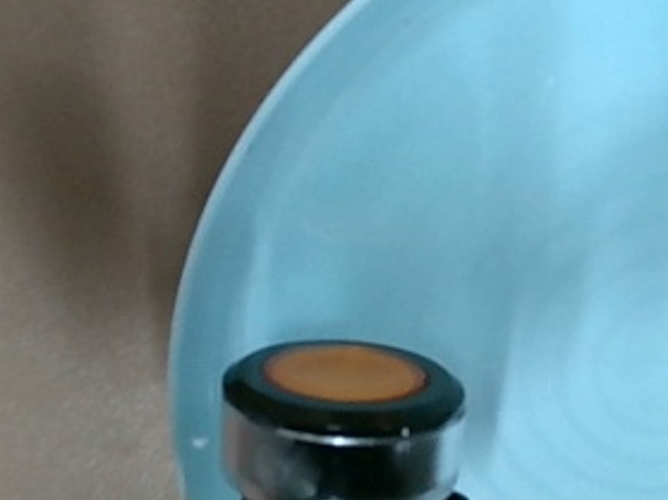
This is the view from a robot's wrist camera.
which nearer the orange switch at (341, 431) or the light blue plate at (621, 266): The orange switch
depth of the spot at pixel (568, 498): 18 centimetres
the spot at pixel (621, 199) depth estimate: 16 centimetres
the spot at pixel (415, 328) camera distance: 17 centimetres
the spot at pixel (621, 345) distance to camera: 17 centimetres
